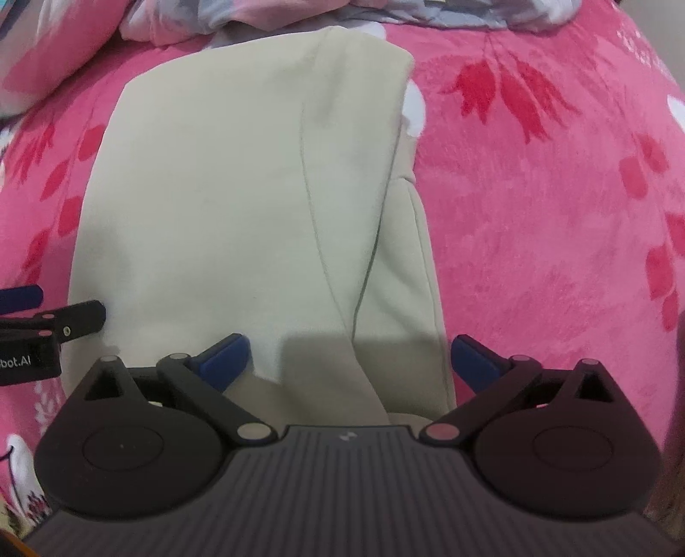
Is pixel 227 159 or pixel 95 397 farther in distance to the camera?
pixel 227 159

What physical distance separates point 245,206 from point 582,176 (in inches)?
10.10

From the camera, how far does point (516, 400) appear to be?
0.068 m

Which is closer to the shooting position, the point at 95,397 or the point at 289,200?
the point at 95,397

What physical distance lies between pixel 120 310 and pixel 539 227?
0.915ft

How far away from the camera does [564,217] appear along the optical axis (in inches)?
7.74

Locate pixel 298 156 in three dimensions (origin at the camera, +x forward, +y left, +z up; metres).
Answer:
(0.153, 0.025, 0.058)

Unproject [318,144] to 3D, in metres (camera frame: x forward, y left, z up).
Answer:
(0.153, 0.015, 0.065)

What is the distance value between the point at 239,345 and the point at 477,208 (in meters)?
0.168

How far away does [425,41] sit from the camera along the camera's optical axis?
22.5 centimetres

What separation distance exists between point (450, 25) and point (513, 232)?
0.211m

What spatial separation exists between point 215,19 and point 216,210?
0.194 meters

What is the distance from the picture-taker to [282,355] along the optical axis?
0.446 ft

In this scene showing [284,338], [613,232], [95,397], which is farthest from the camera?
[613,232]

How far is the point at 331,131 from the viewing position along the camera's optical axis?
15.3 centimetres

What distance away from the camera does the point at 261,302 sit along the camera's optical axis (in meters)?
0.144

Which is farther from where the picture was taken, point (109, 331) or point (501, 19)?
point (501, 19)

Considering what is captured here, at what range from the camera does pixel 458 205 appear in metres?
0.198

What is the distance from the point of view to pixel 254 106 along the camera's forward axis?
0.521 ft

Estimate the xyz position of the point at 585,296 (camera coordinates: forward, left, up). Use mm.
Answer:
(183, -173, -18)

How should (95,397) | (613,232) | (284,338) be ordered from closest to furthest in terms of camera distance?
(95,397), (284,338), (613,232)

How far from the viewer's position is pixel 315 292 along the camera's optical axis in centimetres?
14.1

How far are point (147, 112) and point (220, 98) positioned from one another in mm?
62
